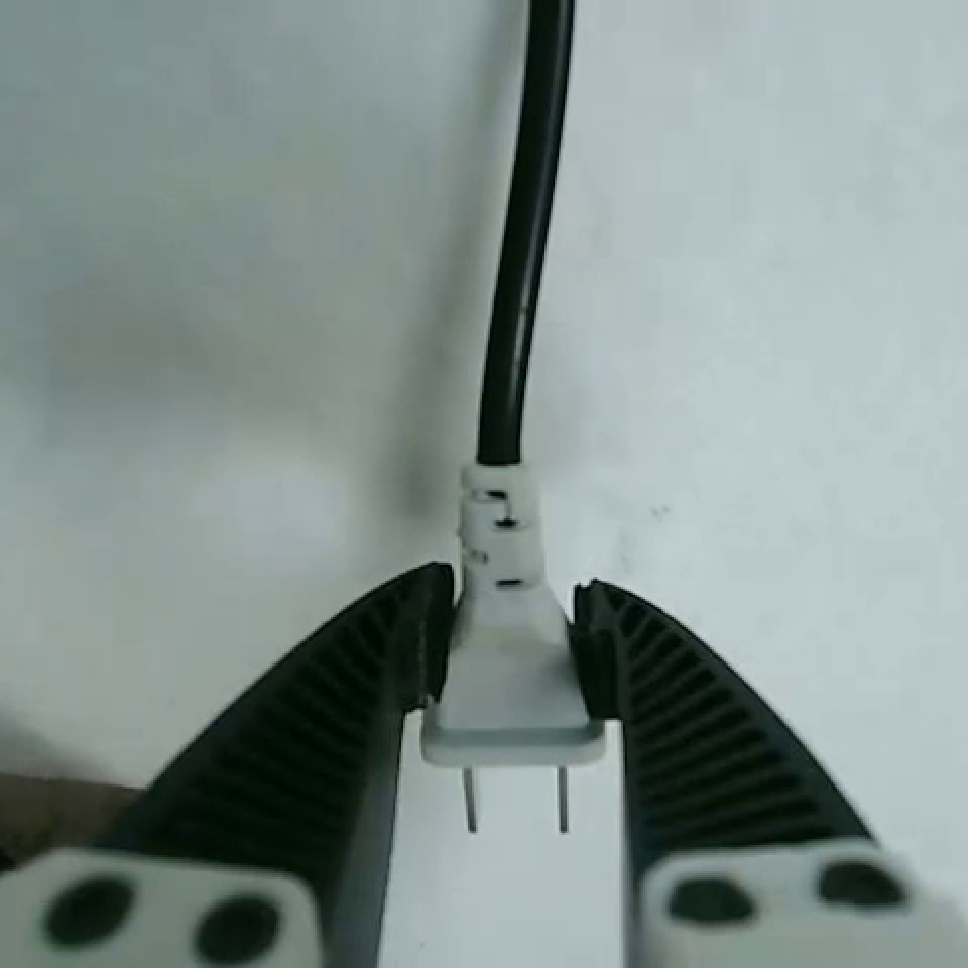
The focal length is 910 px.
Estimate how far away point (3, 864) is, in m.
0.193
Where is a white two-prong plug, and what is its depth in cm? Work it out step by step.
Location: (513, 706)
Edges: (512, 466), (512, 765)
Size in pixels = 765 − 466 = 299 px
Physical size ≈ 3.9 cm
Depth = focal length × physical size / size in pixels = 910 × 3.9 / 299 = 11.9 cm
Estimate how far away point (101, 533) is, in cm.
15.3
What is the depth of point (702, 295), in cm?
12.8
